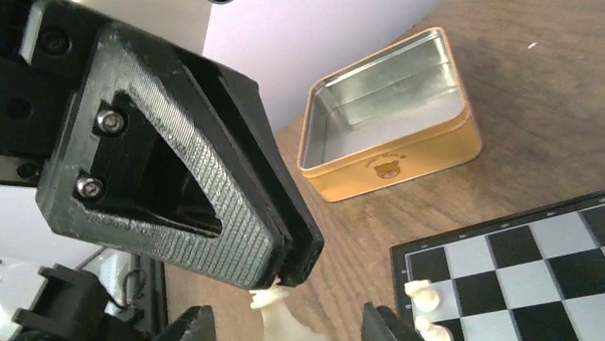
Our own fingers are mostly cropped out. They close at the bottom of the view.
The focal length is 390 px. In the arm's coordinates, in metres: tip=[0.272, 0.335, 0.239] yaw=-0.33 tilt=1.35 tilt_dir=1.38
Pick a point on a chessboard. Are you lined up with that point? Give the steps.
Chessboard: at (519, 280)
Going straight down, the gripper lands at: (287, 328)
Gap right in the image ≈ 0.067 m
Gap up in the image ≈ 0.118 m
Image right, in the arm's axes = (cos(yaw), sin(yaw)) = (cos(-0.33), sin(-0.33)) = (0.946, -0.324)
Image up, in the arm's axes = (-sin(yaw), cos(yaw)) = (0.324, 0.946)
Move = gap right · image right + gap up · image up = 0.067 · (0.946, -0.324) + 0.118 · (0.324, 0.946) = (0.102, 0.090) m
New position = tip + move = (0.272, 0.335) + (0.102, 0.090) = (0.374, 0.425) m
Distance to move = √(0.102² + 0.090²) = 0.136 m
Lined up (within 0.02 m)? 0.136 ≥ 0.02, so no
